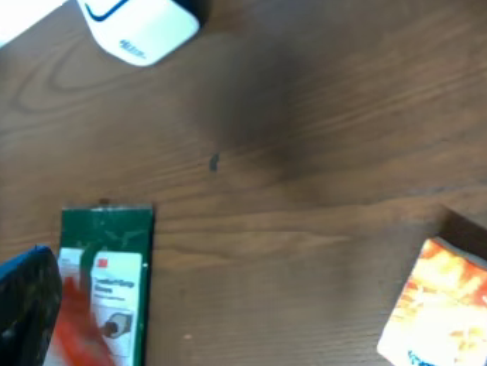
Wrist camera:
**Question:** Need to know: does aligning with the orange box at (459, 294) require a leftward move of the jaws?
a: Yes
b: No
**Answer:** b

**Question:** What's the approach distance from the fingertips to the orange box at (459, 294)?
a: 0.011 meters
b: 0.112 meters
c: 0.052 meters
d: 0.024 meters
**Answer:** b

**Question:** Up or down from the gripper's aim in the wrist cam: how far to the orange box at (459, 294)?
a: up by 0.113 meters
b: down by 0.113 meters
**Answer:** b

